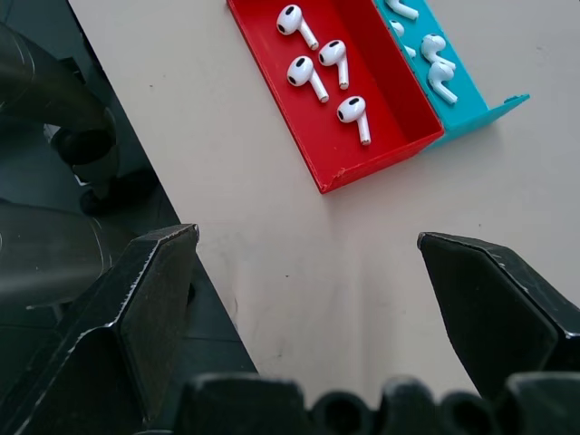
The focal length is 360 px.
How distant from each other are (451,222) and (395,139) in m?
0.064

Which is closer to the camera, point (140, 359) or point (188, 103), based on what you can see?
point (140, 359)

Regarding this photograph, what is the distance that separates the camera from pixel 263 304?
0.617 feet

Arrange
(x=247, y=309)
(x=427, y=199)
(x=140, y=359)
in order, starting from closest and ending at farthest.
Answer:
(x=140, y=359) → (x=247, y=309) → (x=427, y=199)

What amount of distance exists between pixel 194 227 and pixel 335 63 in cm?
17.3

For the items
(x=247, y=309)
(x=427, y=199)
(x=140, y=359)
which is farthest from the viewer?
(x=427, y=199)

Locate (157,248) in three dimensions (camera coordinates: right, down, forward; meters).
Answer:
(-0.026, 0.007, 0.074)

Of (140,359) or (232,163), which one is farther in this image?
(232,163)

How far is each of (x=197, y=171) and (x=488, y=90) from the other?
0.219 meters

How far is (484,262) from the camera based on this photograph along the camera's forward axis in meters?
0.073

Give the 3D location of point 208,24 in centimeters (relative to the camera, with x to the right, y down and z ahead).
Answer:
(-4.8, -12.3, 22.7)

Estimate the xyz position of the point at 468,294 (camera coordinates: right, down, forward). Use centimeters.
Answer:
(4.2, 1.8, 8.0)

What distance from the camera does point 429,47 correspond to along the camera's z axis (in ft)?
0.807

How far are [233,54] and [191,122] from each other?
0.055m

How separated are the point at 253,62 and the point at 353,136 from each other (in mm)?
80

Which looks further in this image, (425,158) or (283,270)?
(425,158)

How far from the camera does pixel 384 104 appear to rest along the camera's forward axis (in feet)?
0.763

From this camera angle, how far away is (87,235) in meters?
0.375

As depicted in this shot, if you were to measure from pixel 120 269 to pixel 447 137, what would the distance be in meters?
0.207

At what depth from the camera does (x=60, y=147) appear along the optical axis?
575mm

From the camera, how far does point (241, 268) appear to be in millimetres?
191

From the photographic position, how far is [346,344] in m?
0.191

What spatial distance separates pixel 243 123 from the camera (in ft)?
0.702
